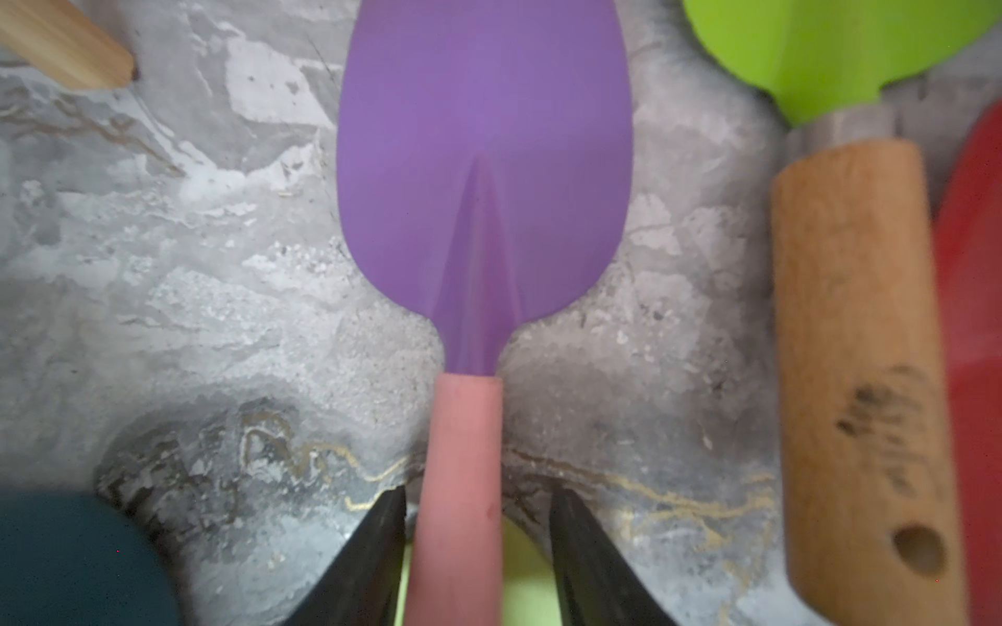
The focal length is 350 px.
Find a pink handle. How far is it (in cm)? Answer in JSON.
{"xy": [454, 588], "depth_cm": 7.3}
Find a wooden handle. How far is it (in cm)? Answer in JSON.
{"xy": [874, 555], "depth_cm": 5.6}
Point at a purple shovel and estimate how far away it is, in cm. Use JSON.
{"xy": [485, 127], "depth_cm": 8.8}
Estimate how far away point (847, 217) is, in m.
0.065
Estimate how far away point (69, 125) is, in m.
0.108
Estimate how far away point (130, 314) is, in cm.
11.1
